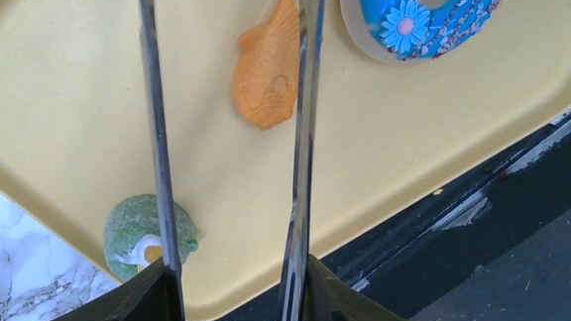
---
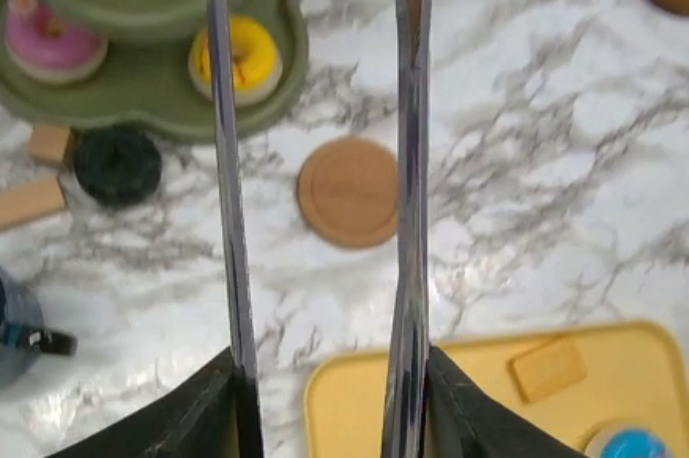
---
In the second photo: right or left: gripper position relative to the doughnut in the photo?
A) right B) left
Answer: A) right
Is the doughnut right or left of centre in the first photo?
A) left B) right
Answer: B) right
